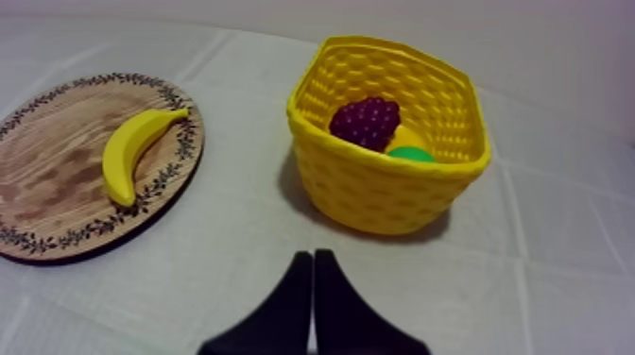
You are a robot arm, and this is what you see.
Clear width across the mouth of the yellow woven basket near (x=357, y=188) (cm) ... 22cm
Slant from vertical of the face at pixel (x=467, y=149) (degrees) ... 10 degrees
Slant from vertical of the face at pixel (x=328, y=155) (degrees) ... 10 degrees
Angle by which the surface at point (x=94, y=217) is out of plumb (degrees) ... 81 degrees
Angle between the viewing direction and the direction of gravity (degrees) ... 45 degrees
